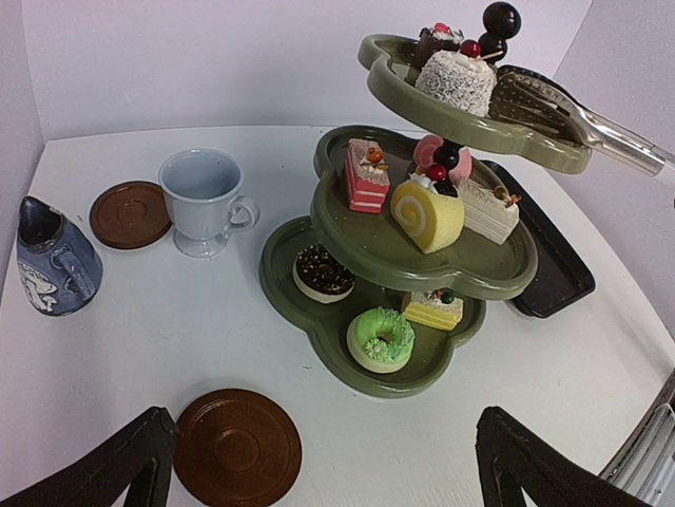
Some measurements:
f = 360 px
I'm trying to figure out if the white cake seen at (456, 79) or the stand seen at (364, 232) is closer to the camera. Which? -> The white cake.
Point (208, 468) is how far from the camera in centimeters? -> About 24 cm.
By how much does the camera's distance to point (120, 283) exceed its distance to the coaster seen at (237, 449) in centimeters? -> About 8 cm.
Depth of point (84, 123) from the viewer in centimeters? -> About 48 cm.
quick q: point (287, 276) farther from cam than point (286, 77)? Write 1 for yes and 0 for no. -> 0
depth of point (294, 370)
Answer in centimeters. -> About 33 cm.
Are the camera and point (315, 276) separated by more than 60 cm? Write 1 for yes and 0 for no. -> 0
